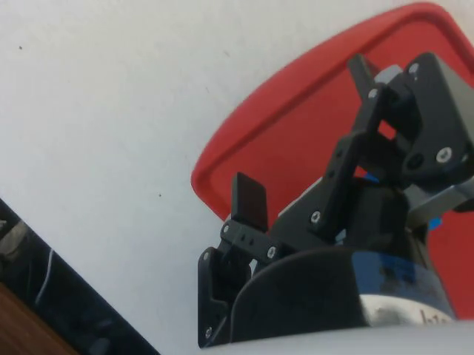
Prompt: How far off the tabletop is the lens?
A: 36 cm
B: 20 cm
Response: A

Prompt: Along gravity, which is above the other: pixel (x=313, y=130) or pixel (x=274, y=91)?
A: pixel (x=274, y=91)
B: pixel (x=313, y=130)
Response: A

